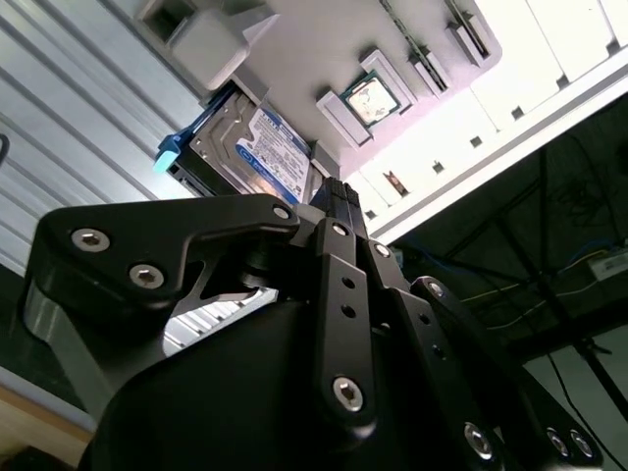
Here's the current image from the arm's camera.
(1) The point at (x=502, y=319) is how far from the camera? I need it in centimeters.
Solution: 155.1 cm
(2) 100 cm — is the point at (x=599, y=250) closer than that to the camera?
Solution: no
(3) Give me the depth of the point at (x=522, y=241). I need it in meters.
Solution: 1.349 m
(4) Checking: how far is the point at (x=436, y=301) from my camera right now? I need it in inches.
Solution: 4.4 in
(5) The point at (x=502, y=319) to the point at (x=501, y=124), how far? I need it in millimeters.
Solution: 1418 mm
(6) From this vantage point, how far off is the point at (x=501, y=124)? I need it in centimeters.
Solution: 34.4 cm
